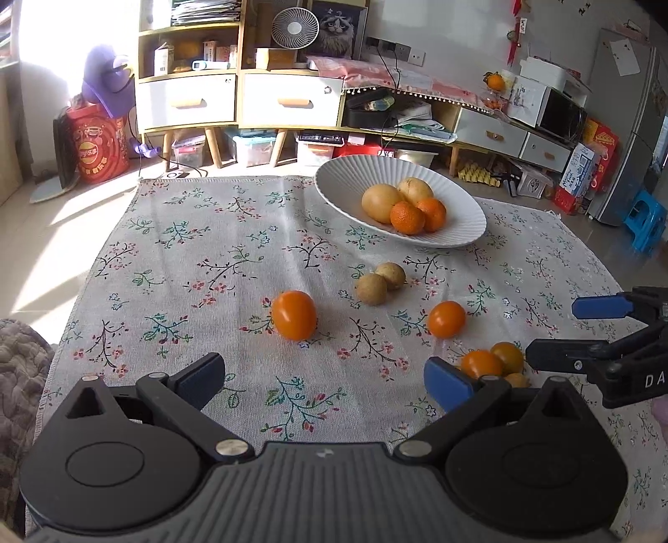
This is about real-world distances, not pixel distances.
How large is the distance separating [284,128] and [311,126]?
101 millimetres

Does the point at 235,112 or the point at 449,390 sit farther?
the point at 235,112

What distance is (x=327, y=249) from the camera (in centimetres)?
29.1

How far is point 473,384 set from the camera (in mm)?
93

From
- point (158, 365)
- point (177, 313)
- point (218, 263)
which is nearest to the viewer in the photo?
point (158, 365)

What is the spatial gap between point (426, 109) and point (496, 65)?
63.3cm

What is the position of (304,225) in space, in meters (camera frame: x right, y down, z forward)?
(-0.020, -0.062, 0.316)

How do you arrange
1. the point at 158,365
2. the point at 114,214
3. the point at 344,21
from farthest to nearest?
the point at 344,21
the point at 114,214
the point at 158,365

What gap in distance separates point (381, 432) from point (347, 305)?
0.11 metres

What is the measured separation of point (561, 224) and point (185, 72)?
1.17m

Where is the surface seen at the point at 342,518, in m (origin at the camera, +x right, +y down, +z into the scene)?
(0.003, 0.039, 0.041)

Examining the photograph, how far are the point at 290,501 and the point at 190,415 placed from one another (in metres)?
0.04

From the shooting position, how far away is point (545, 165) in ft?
4.43

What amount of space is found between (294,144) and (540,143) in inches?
51.01

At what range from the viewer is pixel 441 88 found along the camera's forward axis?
1061 millimetres

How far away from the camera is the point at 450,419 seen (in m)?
0.07

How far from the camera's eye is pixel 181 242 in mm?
279

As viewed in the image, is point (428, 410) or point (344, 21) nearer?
point (428, 410)

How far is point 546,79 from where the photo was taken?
1.00 meters

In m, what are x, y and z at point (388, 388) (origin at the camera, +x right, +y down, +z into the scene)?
(0.044, 0.069, 0.200)

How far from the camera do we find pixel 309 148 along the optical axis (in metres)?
1.16

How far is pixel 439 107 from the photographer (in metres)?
1.17

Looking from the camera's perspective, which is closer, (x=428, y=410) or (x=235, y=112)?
(x=428, y=410)
